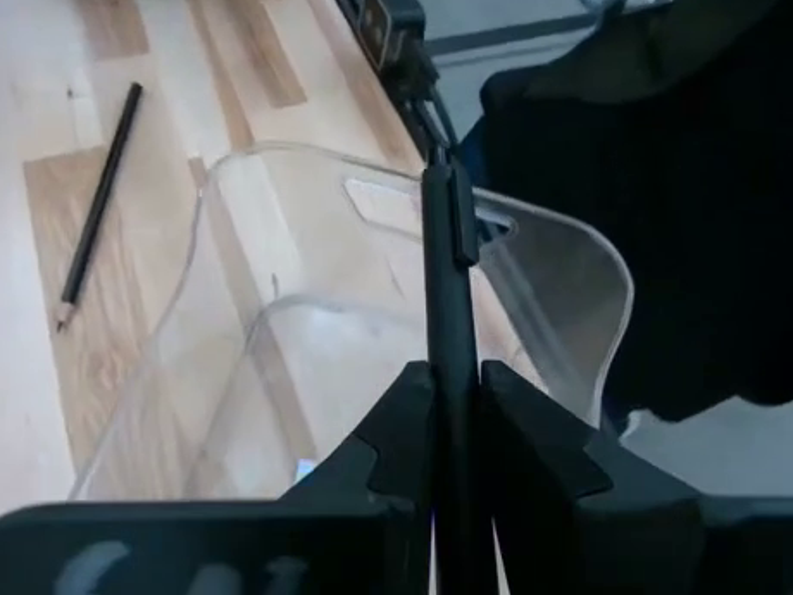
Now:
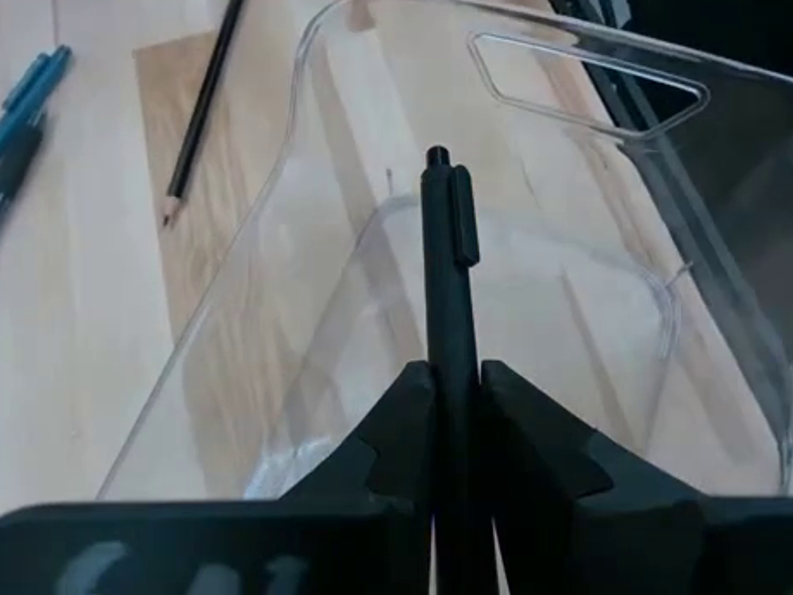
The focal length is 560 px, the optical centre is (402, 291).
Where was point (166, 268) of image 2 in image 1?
[60, 372]
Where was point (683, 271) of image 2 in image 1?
[520, 350]
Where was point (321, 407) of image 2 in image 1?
[219, 494]
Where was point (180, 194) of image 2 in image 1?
[73, 300]
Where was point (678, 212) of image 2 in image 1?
[514, 303]
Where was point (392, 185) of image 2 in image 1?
[277, 289]
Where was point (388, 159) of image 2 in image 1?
[274, 267]
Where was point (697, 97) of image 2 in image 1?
[508, 227]
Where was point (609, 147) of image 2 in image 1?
hidden
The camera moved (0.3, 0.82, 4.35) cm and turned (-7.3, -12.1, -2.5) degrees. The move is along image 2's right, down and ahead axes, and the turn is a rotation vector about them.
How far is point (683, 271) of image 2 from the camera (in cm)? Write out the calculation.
In image 1: (520, 350)
Lens distortion: small
Without the rotation = (520, 350) rotated by (7.3, 12.1, 2.5) degrees = (649, 288)
Parallax in x = 649 - 683 = -34 px
Pixels from centre = 649 - 402 = 247 px
Depth = (focal length * move right - pixels from centre * move ahead) / parallax = (560 * 0.3 - 247 * 4.35) / (-34) = (168 - 1074.45) / (-34) = -906.45 / (-34) = 26.7 cm
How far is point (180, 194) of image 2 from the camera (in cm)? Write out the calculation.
In image 1: (73, 300)
Lens distortion: small
Without the rotation = (73, 300) rotated by (7.3, 12.1, 2.5) degrees = (216, 220)
Parallax in x = 216 - 180 = 36 px
Pixels from centre = 216 - 402 = -186 px
Depth = (focal length * move right - pixels from centre * move ahead) / parallax = (560 * 0.3 - (-186) * 4.35) / 36 = (168 - (-809.1)) / 36 = 977.1 / 36 = 27.1 cm
